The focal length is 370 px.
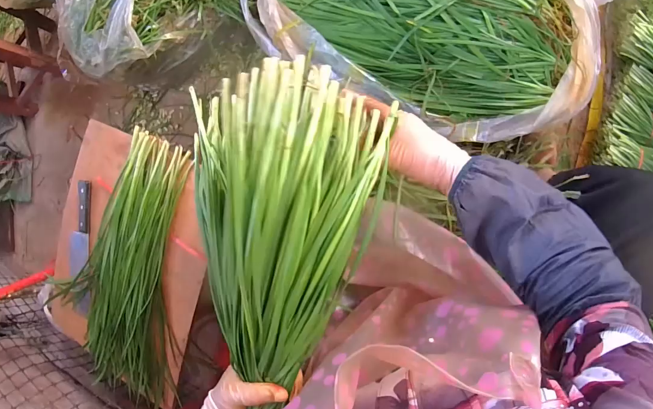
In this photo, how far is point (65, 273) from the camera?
24.59 inches

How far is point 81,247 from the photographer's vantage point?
1.993ft

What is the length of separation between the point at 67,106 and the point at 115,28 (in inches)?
26.70

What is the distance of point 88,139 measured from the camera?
0.600m

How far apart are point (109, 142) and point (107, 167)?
4.6 cm

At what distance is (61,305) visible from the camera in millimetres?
629

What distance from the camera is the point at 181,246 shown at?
21.68 inches

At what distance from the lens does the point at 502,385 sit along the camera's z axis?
18.6 centimetres

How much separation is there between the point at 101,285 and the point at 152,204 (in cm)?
18.9

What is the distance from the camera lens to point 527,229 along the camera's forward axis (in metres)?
0.289

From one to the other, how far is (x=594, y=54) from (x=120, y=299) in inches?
35.51

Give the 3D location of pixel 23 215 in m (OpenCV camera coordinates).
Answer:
(-1.147, 0.052, 1.043)

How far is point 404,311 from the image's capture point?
378 mm

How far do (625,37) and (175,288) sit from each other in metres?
1.010

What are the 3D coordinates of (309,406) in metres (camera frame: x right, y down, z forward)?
(-0.013, 0.144, 0.235)

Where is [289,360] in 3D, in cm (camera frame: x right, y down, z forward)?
(-3.4, 14.3, 31.5)

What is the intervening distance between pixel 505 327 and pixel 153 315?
21.08 inches

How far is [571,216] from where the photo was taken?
0.279 metres
